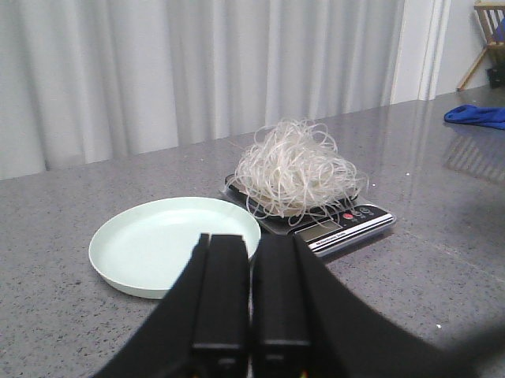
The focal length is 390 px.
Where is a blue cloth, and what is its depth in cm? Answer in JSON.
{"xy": [477, 116], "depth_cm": 93.8}
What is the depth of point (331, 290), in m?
0.083
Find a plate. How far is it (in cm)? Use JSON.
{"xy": [151, 240], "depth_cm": 45.6}
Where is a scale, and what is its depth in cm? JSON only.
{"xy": [351, 224], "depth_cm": 44.7}
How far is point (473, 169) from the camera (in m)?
0.654
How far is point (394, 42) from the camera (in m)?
1.087
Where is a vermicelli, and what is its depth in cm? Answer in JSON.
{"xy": [296, 174], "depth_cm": 43.5}
